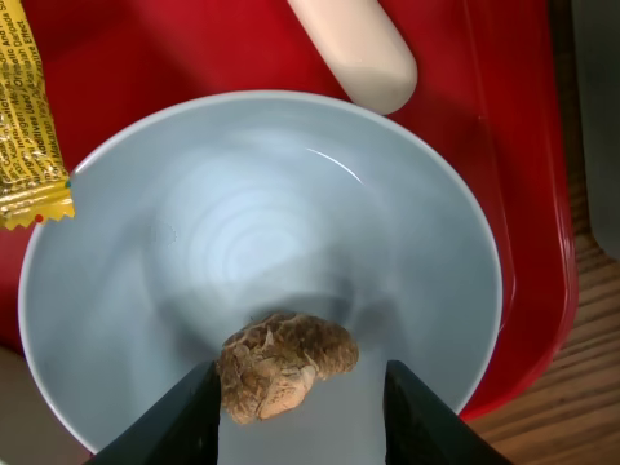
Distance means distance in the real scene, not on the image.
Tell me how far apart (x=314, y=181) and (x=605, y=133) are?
0.097m

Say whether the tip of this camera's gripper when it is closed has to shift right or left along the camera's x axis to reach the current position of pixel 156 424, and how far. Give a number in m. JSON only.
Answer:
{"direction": "left", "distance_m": 0.022}

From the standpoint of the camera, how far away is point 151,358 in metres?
0.145

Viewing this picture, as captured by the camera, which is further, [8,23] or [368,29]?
[368,29]

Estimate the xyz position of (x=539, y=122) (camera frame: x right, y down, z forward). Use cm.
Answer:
(7.0, -3.4, 12.9)

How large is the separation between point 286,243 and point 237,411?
2.22 inches

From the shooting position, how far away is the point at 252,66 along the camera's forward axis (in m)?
0.127

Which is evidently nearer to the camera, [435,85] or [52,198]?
[52,198]

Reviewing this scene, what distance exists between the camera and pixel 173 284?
5.81 inches

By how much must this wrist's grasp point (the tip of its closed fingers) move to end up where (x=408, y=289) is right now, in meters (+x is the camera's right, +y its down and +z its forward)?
(0.035, -0.015, 0.045)

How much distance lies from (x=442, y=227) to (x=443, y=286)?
0.065ft

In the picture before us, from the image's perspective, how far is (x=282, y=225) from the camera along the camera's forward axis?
14.5 cm

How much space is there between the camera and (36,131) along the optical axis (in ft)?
0.268

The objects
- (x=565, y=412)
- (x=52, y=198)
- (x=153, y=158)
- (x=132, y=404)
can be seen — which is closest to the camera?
(x=52, y=198)

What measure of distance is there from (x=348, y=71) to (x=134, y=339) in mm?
110

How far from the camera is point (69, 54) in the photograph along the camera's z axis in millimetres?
121

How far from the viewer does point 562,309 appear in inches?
5.93

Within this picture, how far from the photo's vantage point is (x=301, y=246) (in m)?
0.148

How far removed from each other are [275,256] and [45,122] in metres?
0.083

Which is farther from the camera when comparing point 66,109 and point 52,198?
point 66,109

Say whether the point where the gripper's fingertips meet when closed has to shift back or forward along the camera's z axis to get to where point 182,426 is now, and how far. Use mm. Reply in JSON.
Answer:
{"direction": "back", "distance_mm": 28}

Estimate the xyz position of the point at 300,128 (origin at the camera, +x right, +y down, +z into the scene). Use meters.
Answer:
(-0.003, -0.029, 0.118)

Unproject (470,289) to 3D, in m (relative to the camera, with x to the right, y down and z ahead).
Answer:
(0.043, 0.016, 0.114)

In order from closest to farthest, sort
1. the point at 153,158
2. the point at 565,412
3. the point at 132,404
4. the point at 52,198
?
the point at 52,198
the point at 153,158
the point at 132,404
the point at 565,412

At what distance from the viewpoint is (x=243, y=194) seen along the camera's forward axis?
0.139 metres

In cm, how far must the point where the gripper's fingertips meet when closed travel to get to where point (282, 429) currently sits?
6.1
